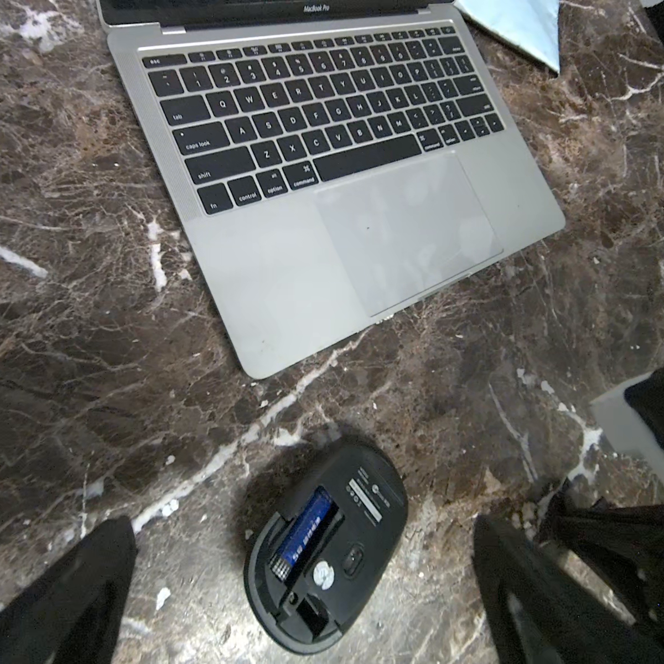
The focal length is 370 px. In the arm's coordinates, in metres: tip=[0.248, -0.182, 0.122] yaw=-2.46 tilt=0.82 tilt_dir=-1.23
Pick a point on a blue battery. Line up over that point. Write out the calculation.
Blue battery: at (307, 535)
Spot straight below the gripper: (232, 487)
Error right in the image ~ 0.033 m
Error up in the image ~ -0.019 m
Image right, in the arm's axes = (cos(yaw), sin(yaw)) = (cos(-2.46), sin(-2.46)) = (-0.777, -0.630)
Image up, in the arm's axes = (-sin(yaw), cos(yaw)) = (0.630, -0.777)
Move = error right * image right + error up * image up = 0.033 * (-0.777, -0.630) + (-0.019) * (0.630, -0.777) = (-0.038, -0.006) m
Target = tip + move = (0.248, -0.182) + (-0.038, -0.006) = (0.210, -0.188) m
Length of the move = sqrt((-0.038)**2 + (-0.006)**2) = 0.038 m
Lined up to begin with (within 0.02 m)? 0.038 >= 0.02, so no
